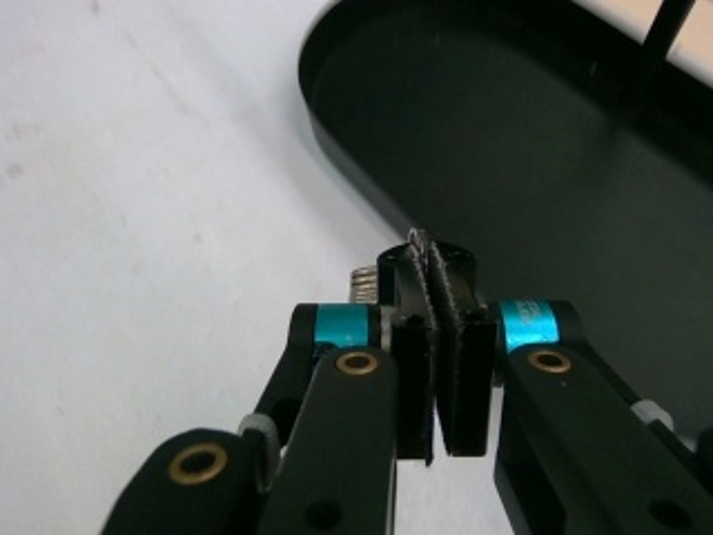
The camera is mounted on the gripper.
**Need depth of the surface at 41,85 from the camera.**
It's 0.31 m away.

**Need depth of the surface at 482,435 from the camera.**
It's 0.08 m away.

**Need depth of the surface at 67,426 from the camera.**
It's 0.21 m away.

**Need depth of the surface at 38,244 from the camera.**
It's 0.26 m away.

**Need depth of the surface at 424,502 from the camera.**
It's 0.18 m away.

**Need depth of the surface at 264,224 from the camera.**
It's 0.25 m away.

